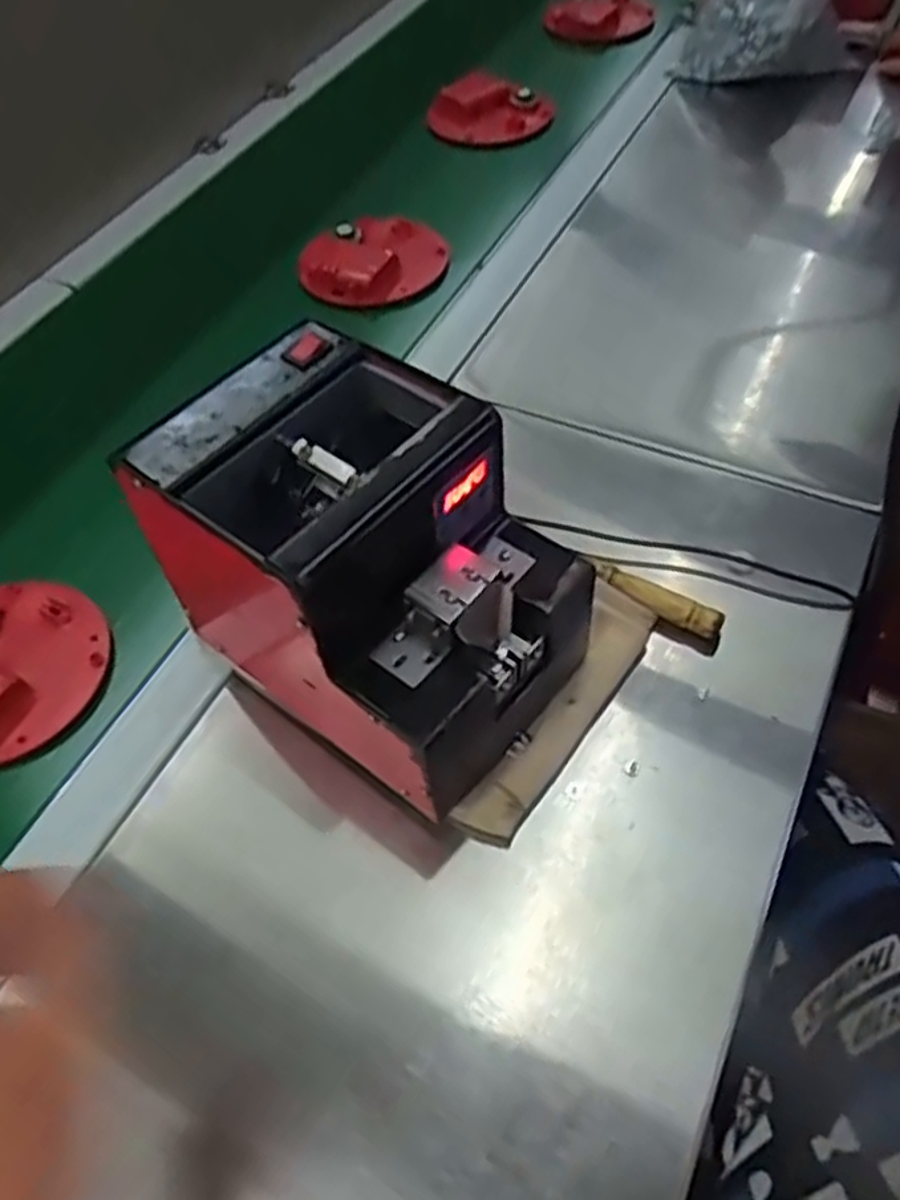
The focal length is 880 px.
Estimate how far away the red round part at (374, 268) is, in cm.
71.6
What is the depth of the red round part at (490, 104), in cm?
85.8
